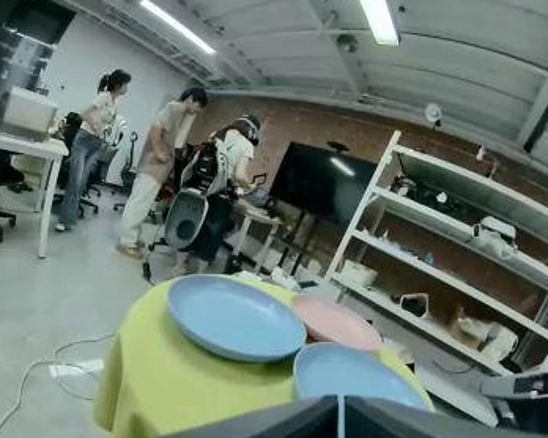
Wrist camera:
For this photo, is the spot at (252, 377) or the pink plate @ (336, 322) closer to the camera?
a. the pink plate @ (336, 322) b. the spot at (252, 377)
b

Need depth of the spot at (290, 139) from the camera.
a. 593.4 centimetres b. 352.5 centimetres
b

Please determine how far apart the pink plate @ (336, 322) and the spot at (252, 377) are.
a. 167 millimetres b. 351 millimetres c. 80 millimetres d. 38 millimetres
b

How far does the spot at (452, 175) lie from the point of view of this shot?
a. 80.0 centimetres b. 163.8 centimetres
b

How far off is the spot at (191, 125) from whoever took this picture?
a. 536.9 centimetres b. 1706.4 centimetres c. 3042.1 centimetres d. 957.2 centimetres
a

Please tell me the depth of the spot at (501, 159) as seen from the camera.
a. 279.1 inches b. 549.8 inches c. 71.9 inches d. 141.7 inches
c

